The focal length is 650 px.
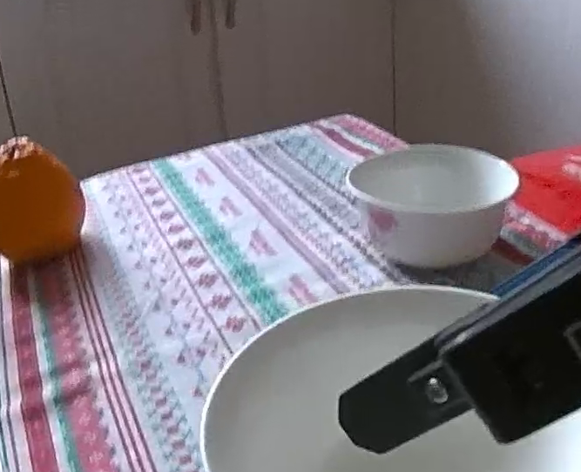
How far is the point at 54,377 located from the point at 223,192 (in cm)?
23.7

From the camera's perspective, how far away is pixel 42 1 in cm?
97.8

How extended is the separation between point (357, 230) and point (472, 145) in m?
0.786

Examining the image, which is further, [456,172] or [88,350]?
[456,172]

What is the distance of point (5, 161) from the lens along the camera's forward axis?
435mm

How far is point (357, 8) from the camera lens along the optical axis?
1238 mm

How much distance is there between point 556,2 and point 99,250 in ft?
2.488

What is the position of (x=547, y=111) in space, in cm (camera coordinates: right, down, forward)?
(39.8, -21.1, 97.1)

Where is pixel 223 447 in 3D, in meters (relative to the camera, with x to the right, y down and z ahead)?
(-0.018, 0.052, 0.156)

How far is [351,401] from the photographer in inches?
5.08

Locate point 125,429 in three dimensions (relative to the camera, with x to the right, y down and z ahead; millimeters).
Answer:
(-85, 93, 309)

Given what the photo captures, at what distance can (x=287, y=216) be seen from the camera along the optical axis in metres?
0.494

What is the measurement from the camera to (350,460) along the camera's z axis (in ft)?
0.583

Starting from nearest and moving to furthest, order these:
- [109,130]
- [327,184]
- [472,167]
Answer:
[472,167]
[327,184]
[109,130]

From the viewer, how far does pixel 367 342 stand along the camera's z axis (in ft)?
0.631

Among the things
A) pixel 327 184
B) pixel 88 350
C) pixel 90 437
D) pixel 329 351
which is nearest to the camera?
pixel 329 351

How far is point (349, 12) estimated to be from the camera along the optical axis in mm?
1236

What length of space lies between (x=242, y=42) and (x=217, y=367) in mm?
936

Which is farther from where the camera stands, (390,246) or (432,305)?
(390,246)

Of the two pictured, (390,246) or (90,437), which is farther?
(390,246)

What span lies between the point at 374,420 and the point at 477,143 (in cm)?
110.2

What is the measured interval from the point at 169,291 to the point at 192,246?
6.0 cm

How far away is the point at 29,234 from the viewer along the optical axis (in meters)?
0.450
